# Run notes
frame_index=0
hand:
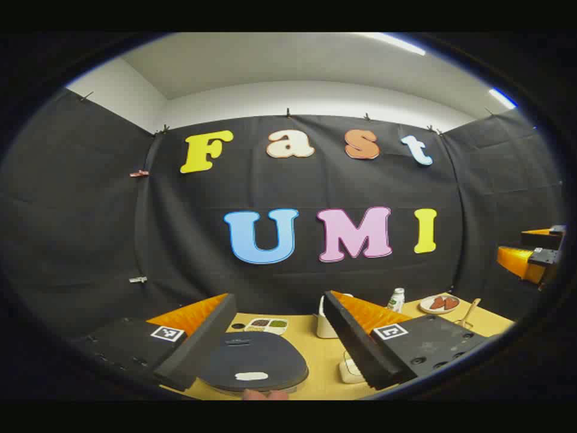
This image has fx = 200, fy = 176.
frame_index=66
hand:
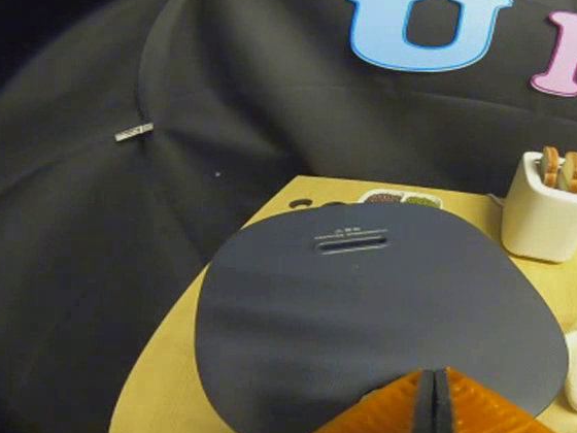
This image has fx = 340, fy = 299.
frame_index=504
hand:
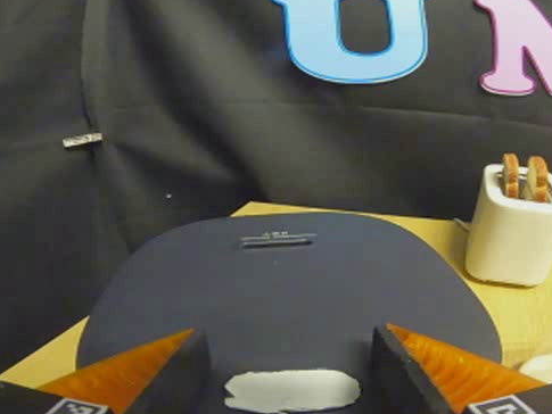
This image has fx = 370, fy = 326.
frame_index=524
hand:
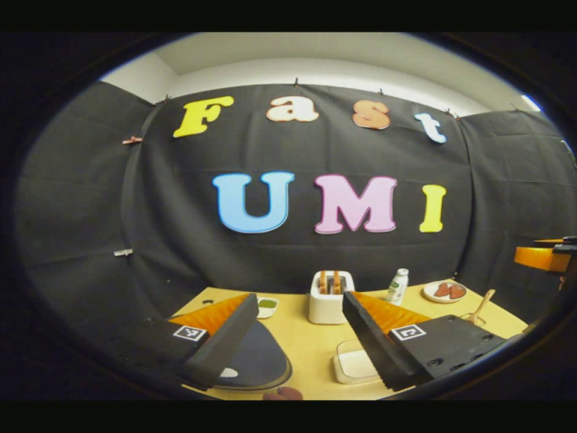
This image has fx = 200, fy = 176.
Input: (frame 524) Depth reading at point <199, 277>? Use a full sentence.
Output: Point <199, 277> has a depth from the camera of 82.8 cm.
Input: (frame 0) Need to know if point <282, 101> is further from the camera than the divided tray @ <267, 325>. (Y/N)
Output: Y.
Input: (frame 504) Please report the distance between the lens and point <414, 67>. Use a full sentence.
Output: The distance between the lens and point <414, 67> is 64.8 cm.
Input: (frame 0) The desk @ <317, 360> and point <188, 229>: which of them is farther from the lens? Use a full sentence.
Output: When the desk @ <317, 360> and point <188, 229> are compared by camera distance, the farther is point <188, 229>.
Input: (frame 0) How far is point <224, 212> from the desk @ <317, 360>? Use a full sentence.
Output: The distance from point <224, 212> to the desk @ <317, 360> is 77.4 cm.
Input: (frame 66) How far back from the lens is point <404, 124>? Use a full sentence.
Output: The distance between the camera and point <404, 124> comes out to 70.6 cm.
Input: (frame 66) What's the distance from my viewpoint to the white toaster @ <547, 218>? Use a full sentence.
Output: The picture puts the white toaster @ <547, 218> at a depth of 39.3 cm.
